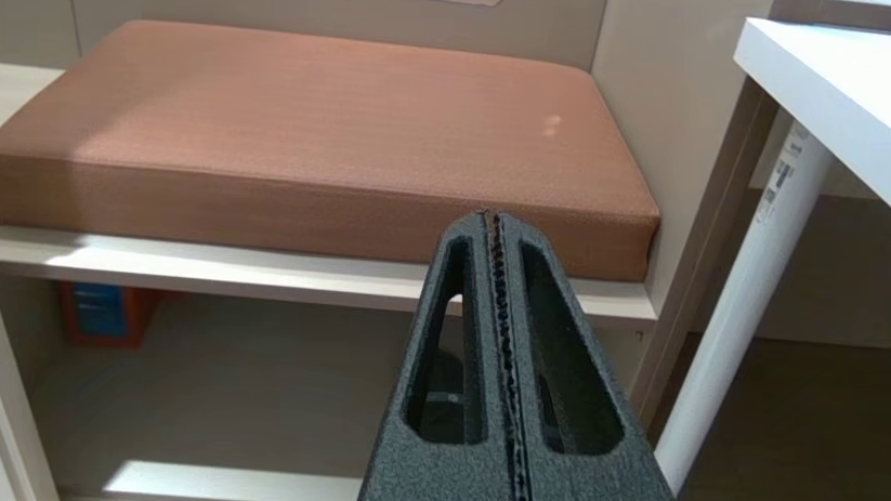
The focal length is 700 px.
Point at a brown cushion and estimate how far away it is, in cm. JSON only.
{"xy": [312, 128], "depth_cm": 76.1}
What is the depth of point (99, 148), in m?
0.678
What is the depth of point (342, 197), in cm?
68.7
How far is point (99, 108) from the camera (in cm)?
74.0
